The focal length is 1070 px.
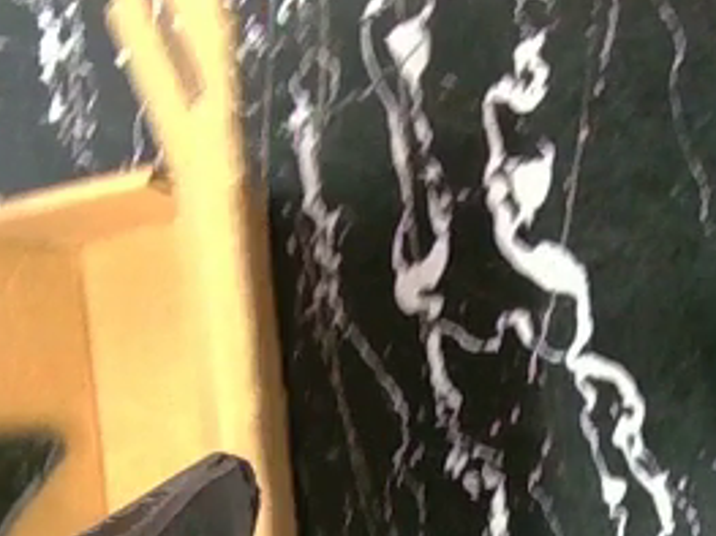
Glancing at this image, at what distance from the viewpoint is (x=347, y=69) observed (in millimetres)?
365

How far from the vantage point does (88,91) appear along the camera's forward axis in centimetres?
42.6

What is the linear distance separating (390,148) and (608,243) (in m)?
0.082

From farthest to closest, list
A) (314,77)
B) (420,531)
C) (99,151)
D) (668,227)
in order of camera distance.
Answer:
(99,151), (314,77), (420,531), (668,227)

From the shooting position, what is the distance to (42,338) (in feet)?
1.334

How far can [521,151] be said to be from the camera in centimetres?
33.1

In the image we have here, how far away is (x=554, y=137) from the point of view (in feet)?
1.067

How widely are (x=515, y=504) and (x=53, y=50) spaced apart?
25.0cm

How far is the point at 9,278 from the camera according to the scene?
39.9 cm

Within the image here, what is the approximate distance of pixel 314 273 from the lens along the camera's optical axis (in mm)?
370

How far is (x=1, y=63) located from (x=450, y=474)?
0.810ft

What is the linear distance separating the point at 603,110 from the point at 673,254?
49 millimetres

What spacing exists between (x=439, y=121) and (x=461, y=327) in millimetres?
67

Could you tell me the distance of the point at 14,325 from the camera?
1.313 ft

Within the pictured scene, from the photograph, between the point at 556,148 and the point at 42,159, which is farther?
the point at 42,159

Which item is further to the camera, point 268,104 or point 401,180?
point 268,104

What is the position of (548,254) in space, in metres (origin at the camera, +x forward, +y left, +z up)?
(0.325, -0.059, 0.004)

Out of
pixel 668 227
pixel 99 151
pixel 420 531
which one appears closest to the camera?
pixel 668 227

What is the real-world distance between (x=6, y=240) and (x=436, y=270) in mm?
154

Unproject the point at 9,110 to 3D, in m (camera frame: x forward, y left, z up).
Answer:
(0.448, 0.133, 0.060)

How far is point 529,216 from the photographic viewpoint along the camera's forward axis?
32.9cm

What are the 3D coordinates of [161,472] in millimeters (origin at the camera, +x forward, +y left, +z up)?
(401, 70, -75)

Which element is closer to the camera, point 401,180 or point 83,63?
point 401,180
